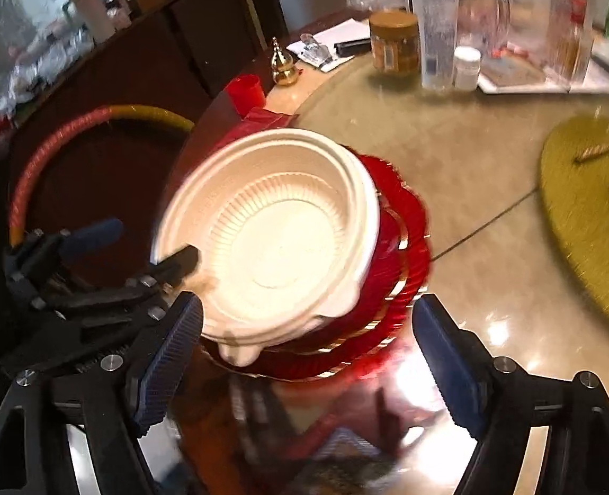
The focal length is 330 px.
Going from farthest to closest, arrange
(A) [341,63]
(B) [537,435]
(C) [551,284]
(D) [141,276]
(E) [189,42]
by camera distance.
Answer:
(E) [189,42] > (A) [341,63] > (C) [551,284] > (B) [537,435] > (D) [141,276]

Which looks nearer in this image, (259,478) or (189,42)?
(259,478)

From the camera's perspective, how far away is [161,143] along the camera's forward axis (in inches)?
39.89

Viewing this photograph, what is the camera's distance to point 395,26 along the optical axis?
32.7cm

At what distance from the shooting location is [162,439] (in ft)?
0.825

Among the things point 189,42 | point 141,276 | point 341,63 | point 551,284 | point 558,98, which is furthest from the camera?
point 189,42

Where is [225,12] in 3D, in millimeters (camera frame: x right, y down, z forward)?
(-351, -1018, 1130)

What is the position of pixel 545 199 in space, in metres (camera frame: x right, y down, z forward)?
(0.245, -0.043, 0.263)

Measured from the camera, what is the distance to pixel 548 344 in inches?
8.57

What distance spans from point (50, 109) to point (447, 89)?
1.018 metres

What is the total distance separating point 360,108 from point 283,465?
0.423 m

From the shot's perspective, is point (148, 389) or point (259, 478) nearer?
point (148, 389)

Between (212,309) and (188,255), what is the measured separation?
1.51 inches

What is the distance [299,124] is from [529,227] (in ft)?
1.029

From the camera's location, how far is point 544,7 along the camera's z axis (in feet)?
0.911

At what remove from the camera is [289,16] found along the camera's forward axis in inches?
62.38

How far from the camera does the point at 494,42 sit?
35.3cm

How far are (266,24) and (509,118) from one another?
154.5 cm

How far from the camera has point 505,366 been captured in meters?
0.075

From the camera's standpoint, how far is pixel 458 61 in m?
0.327

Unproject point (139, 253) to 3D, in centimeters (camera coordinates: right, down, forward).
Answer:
(-61.1, 3.2, 110.7)

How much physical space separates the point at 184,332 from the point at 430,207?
280 millimetres

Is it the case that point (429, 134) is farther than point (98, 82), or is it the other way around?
point (98, 82)
